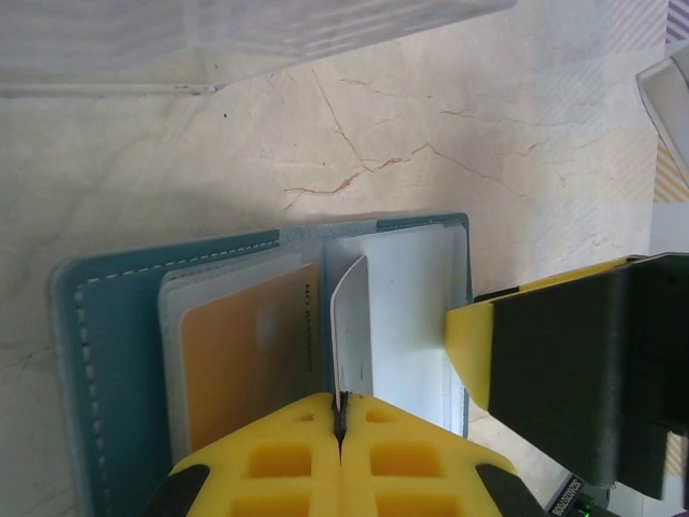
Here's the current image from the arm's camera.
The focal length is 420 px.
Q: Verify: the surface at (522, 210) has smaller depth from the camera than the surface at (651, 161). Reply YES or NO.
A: YES.
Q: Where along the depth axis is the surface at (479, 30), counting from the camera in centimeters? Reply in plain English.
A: The camera is separated from the surface at (479, 30) by 17.7 cm.
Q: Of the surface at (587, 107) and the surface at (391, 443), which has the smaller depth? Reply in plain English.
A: Between the surface at (587, 107) and the surface at (391, 443), the one that comes first in depth is the surface at (391, 443).
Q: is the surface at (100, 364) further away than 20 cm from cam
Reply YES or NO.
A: NO.
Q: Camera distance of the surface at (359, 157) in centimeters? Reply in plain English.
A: The range from the camera to the surface at (359, 157) is 13.5 cm.
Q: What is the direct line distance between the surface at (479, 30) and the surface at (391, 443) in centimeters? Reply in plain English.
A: In the real scene, the surface at (479, 30) and the surface at (391, 443) are separated by 17.4 cm, point to point.
